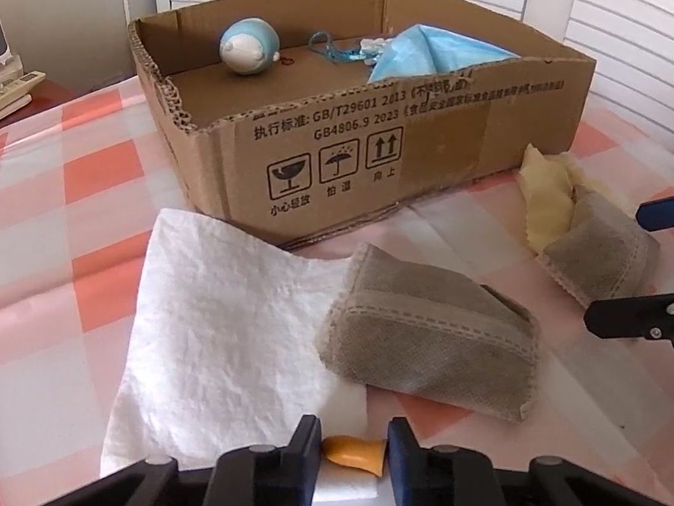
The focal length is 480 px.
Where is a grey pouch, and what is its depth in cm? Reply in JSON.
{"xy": [431, 333], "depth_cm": 17.5}
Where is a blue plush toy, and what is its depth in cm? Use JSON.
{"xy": [250, 47], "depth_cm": 30.5}
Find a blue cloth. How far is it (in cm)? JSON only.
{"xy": [438, 50], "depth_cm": 27.7}
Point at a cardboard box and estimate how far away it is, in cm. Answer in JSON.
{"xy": [412, 142], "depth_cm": 21.7}
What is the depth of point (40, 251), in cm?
22.0
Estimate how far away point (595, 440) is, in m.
0.17
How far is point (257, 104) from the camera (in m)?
0.30
